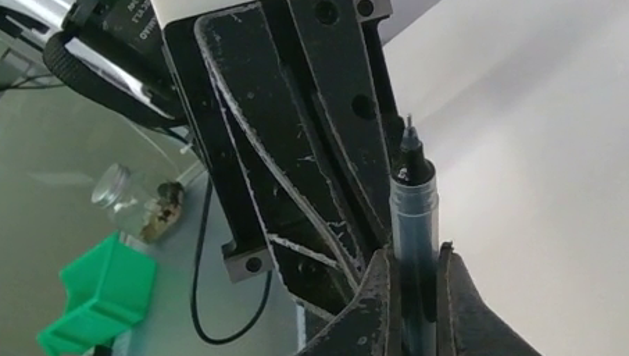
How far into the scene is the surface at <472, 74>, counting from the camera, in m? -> around 0.648m
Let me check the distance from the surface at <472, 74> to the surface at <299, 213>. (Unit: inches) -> around 19.4in
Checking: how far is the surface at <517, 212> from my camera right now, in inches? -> around 19.7in
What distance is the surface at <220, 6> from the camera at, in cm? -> around 20.4cm
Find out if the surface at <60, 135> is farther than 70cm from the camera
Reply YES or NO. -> YES
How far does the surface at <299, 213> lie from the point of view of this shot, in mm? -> around 208mm
